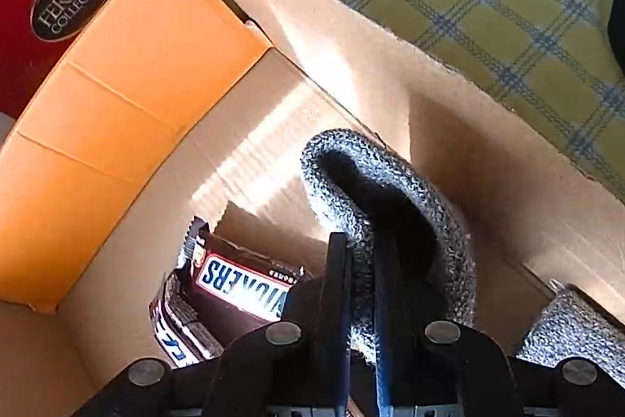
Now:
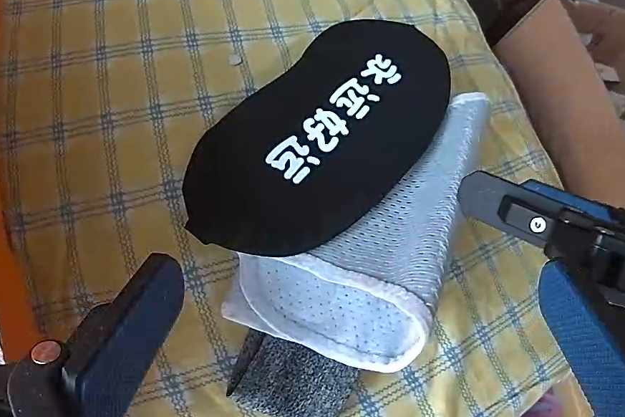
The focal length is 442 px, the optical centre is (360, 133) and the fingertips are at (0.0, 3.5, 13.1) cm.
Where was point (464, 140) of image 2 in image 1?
out of view
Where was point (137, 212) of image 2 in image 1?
[601, 140]
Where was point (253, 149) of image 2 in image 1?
out of view
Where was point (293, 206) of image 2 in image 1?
out of view
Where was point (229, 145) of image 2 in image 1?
out of view
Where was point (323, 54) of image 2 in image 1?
out of view
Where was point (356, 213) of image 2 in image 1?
out of view
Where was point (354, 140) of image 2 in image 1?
out of view
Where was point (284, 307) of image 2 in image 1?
out of view
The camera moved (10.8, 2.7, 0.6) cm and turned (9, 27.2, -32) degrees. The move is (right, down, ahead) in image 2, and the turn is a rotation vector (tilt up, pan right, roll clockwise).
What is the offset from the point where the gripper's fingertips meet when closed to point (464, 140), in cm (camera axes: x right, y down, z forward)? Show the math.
In image 1: out of view, so can't triangulate
Depth by eye ≈ 23.2 cm
Right of the camera ≈ 5.6 cm
Down from the camera ≈ 0.3 cm
From the fingertips = (right, down, depth) - fingertips = (5.6, 0.3, 23.2) - (0.0, 3.5, 13.1) = (5.6, -3.2, 10.1) cm
Between the fingers? no
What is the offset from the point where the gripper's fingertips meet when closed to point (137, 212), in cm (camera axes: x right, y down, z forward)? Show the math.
In image 1: (601, 140)
Lens distortion: too large to triangulate
Depth by eye ≈ 20.0 cm
Right of the camera ≈ -11.2 cm
Down from the camera ≈ 4.0 cm
From the fingertips = (right, down, depth) - fingertips = (-11.2, 4.0, 20.0) - (0.0, 3.5, 13.1) = (-11.2, 0.5, 6.9) cm
Between the fingers? no
